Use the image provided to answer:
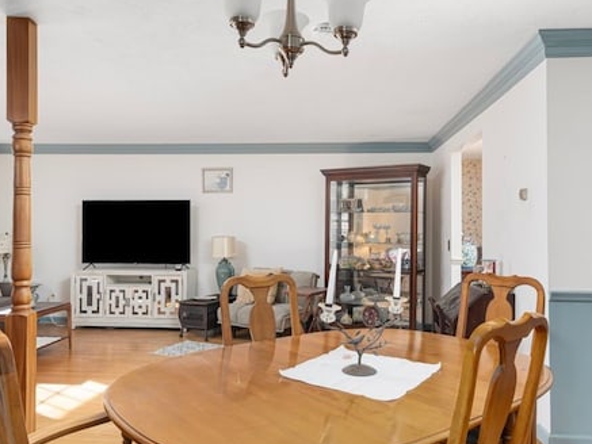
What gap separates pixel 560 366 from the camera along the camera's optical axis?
8.55 ft

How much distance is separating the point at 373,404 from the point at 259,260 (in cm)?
472

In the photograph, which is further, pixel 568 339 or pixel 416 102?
pixel 416 102

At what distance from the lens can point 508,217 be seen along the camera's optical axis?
323cm

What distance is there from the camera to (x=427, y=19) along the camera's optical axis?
2.37 meters

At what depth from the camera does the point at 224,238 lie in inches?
230

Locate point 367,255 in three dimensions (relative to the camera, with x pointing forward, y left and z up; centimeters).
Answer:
(559, -82, -38)

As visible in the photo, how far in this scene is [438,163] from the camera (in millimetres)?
5633

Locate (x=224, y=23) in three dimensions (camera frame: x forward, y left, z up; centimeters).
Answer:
(249, 37, 102)

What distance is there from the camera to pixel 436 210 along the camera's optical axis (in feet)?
18.5

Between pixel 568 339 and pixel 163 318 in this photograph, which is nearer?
pixel 568 339

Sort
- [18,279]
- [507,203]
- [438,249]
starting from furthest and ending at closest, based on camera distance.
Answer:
1. [438,249]
2. [507,203]
3. [18,279]

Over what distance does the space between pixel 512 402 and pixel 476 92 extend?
2.96 m

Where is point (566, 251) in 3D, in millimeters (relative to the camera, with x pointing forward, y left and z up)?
(2588, -1448, -155)

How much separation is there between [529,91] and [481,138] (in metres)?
1.24

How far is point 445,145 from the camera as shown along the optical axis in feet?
17.2

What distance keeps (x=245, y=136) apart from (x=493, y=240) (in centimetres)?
316

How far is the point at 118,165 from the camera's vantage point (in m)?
6.28

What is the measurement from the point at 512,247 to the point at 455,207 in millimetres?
1883

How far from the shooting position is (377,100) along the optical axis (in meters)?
4.02

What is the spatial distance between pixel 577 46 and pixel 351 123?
8.44 ft

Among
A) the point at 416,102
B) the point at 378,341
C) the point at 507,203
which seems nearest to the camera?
the point at 378,341

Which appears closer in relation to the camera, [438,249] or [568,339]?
[568,339]
